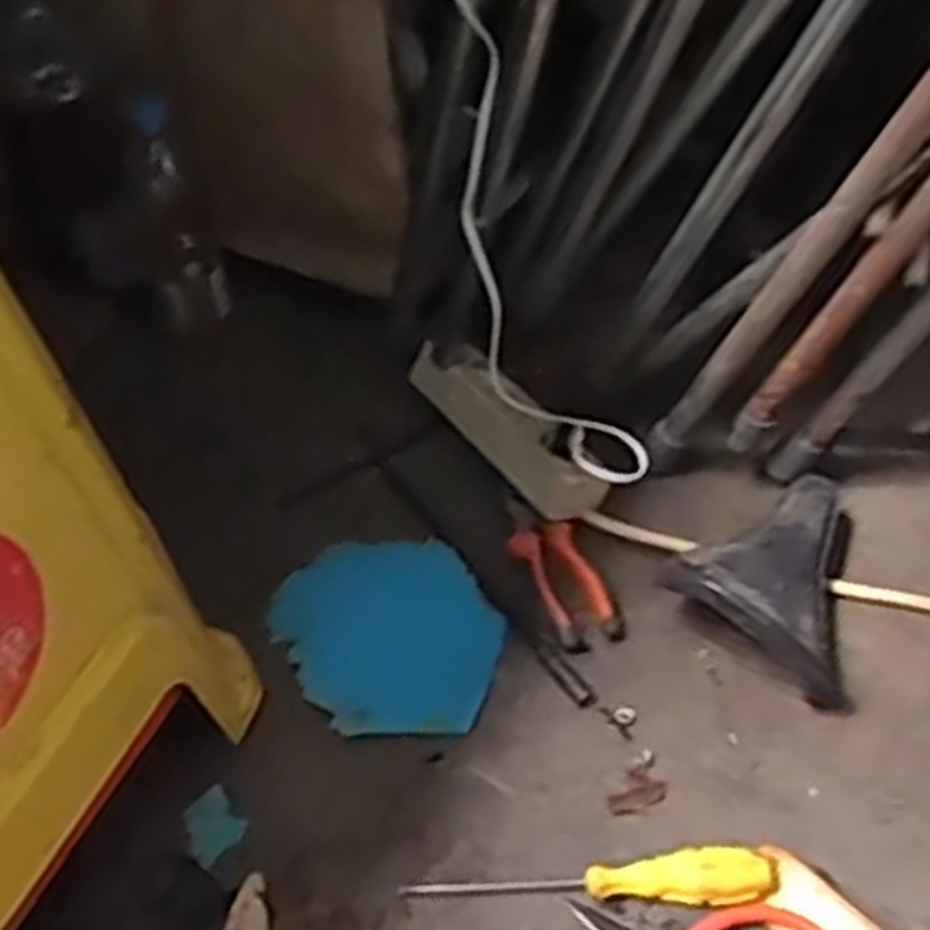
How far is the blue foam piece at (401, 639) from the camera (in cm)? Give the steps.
Edges: (267, 624), (507, 624)
Real span across the view ≈ 17.4 cm
Span in pixels = 507 − 267 = 240 px
Focal length ≈ 1100 px
Depth = focal length × real span / span in pixels = 1100 × 17.4 / 240 = 79.8 cm
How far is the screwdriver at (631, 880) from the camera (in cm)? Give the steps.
Edges: (408, 885), (778, 885)
Real span across the view ≈ 22.4 cm
Span in pixels = 778 − 408 = 370 px
Depth = focal length × real span / span in pixels = 1100 × 22.4 / 370 = 66.6 cm
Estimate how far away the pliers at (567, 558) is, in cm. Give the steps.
Edges: (515, 517), (586, 649)
Real span across the view ≈ 11.1 cm
Span in pixels = √((586 − 515)² + (649 − 517)²) = 150 px
Depth = focal length × real span / span in pixels = 1100 × 11.1 / 150 = 81.4 cm
